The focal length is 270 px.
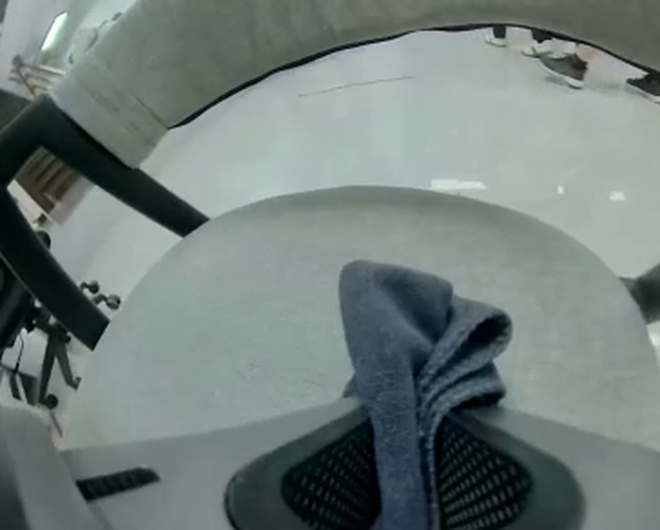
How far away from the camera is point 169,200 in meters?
0.310

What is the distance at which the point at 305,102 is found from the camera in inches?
70.10

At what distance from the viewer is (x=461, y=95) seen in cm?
118.6

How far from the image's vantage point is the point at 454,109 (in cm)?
112.1

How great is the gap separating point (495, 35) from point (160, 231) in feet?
9.588

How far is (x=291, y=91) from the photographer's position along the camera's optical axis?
6.708 feet

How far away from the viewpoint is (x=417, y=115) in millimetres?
1200

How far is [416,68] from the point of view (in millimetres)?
1574

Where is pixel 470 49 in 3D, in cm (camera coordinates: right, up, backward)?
(96.1, 166.9, -155.9)

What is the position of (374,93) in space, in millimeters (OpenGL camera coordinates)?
(225, 1055, -1506)

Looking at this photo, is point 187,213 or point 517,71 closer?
point 187,213

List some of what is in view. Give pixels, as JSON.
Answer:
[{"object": "seat", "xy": [222, 296]}, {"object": "cloth", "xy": [410, 351]}]

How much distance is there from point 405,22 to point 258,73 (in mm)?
149

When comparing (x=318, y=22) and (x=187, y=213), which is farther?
(x=187, y=213)

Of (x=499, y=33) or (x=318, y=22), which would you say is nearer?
(x=318, y=22)

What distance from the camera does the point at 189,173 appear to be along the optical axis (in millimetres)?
1823

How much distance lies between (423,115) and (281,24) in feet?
3.966

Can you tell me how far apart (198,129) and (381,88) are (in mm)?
1761
